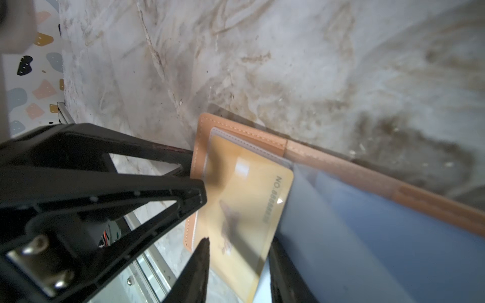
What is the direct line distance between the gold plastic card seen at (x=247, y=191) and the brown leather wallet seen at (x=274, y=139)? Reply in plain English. The distance is about 0.030 m.
